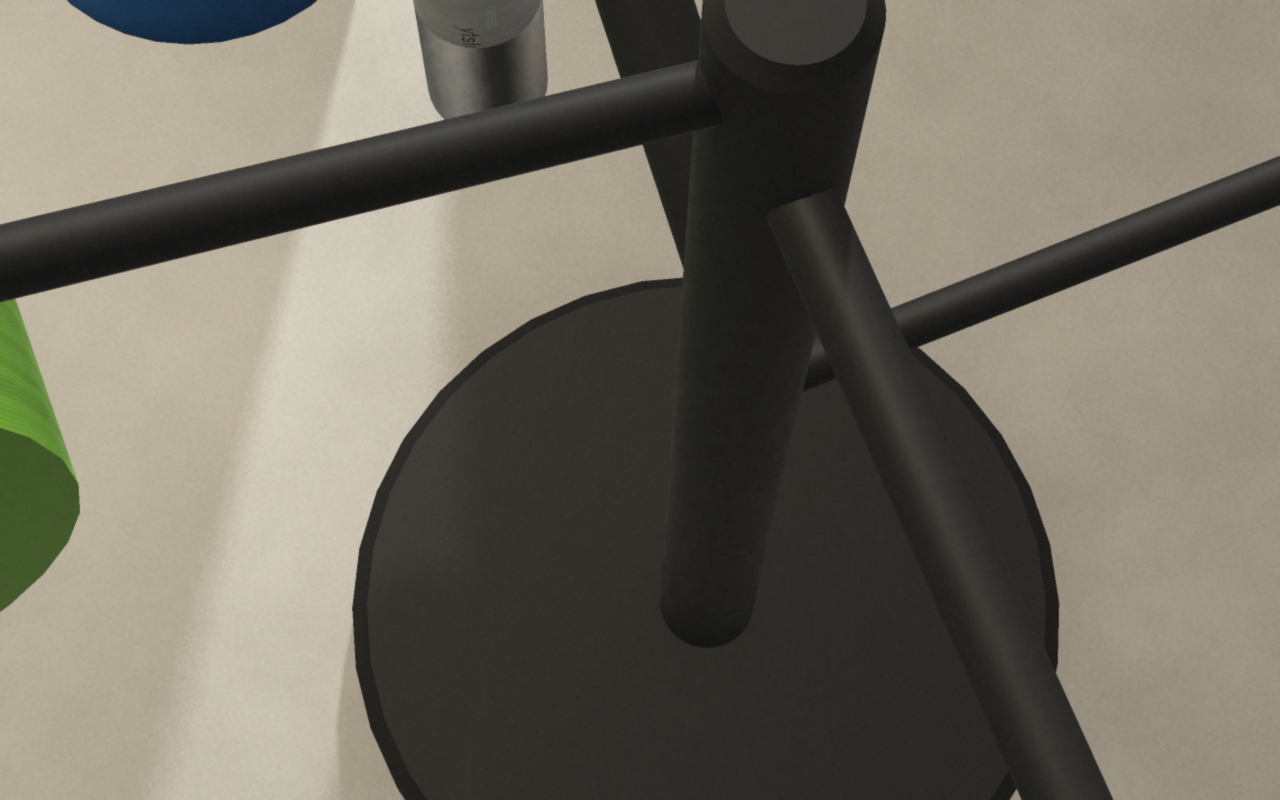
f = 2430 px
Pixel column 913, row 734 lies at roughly 435 millimetres from the camera.
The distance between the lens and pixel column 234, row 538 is 460 millimetres.
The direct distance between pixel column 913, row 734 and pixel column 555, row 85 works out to 151 millimetres.
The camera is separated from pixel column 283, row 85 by 490 millimetres.
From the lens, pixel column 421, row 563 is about 445 millimetres away.
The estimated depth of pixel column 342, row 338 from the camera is 473 millimetres.
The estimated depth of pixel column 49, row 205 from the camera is 482 millimetres.
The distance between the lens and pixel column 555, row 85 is 491 millimetres.
